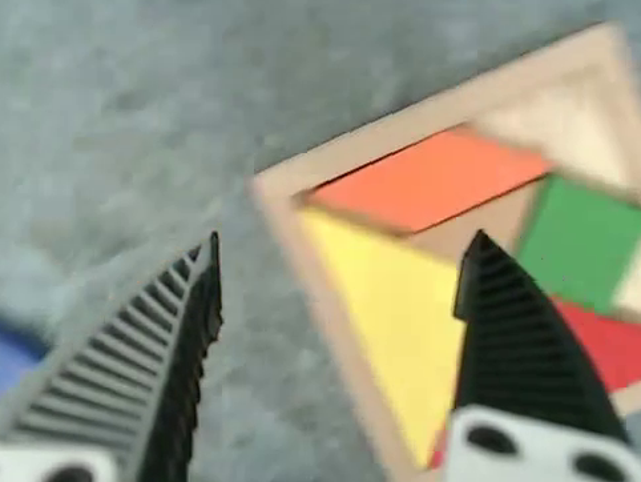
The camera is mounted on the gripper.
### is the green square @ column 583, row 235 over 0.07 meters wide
No

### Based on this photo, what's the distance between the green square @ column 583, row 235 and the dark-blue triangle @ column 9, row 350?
About 0.183 meters

